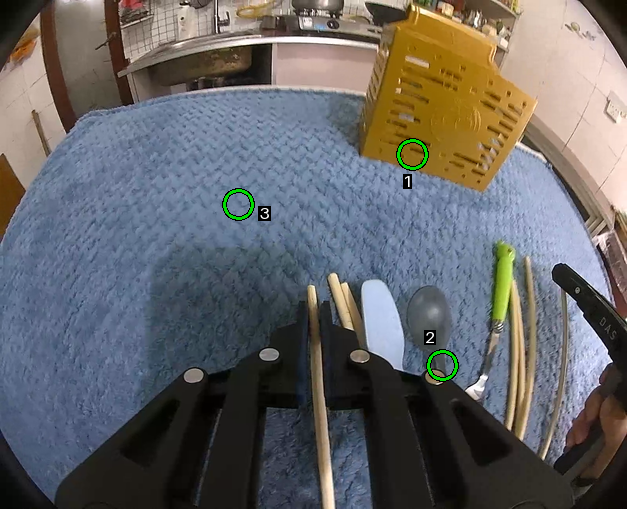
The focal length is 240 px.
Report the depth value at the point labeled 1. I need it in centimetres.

20.6

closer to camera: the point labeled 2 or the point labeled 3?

point labeled 2

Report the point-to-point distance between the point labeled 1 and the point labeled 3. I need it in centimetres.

16.4

